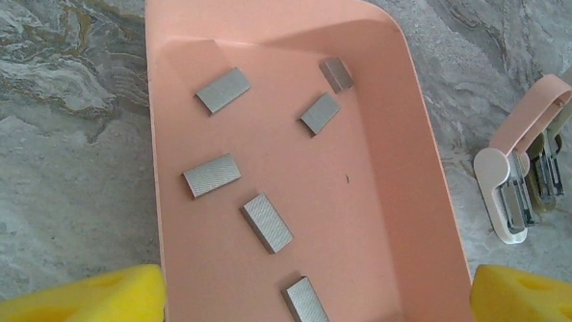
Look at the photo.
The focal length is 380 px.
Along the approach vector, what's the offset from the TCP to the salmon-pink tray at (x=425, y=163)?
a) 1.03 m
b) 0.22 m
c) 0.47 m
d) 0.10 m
d
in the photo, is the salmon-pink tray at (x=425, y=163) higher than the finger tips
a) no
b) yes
b
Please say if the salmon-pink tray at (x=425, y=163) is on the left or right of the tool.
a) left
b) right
b
